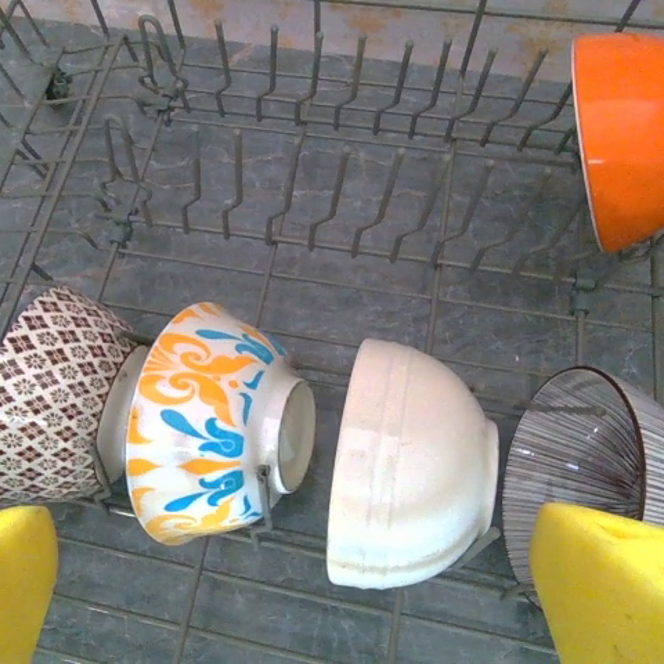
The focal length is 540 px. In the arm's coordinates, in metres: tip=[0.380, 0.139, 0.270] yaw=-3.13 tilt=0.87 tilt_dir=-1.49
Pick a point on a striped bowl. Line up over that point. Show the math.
Striped bowl: at (596, 446)
Where the gripper would land: (324, 556)
Offset right in the image ≈ 0.142 m
Offset up in the image ≈ 0.049 m
Image right, in the arm's axes = (cos(yaw), sin(yaw)) = (cos(-3.13), sin(-3.13)) = (-1.000, -0.012)
Image up, in the arm's axes = (-sin(yaw), cos(yaw)) = (0.012, -1.000)
Move = offset right × image right + offset up × image up = 0.142 × (-1.000, -0.012) + 0.049 × (0.012, -1.000) = (-0.141, -0.051) m
New position = tip + move = (0.380, 0.139) + (-0.141, -0.051) = (0.239, 0.088) m
Distance to move = √((-0.141)² + (-0.051)²) = 0.150 m
Lined up before moving (within 0.02 m)? 0.150 ≥ 0.02, so no
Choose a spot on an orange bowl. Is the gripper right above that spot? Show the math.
Orange bowl: at (649, 104)
Where the gripper would land: (324, 556)
Offset right in the image ≈ 0.160 m
Offset up in the image ≈ 0.190 m
Image right, in the arm's axes = (cos(yaw), sin(yaw)) = (cos(-3.13), sin(-3.13)) = (-1.000, -0.012)
Image up, in the arm's axes = (-sin(yaw), cos(yaw)) = (0.012, -1.000)
Move = offset right × image right + offset up × image up = 0.160 × (-1.000, -0.012) + 0.190 × (0.012, -1.000) = (-0.158, -0.192) m
New position = tip + move = (0.380, 0.139) + (-0.158, -0.192) = (0.222, -0.053) m
Distance to move = √((-0.158)² + (-0.192)²) = 0.249 m
Lined up (within 0.02 m)? 0.249 ≥ 0.02, so no
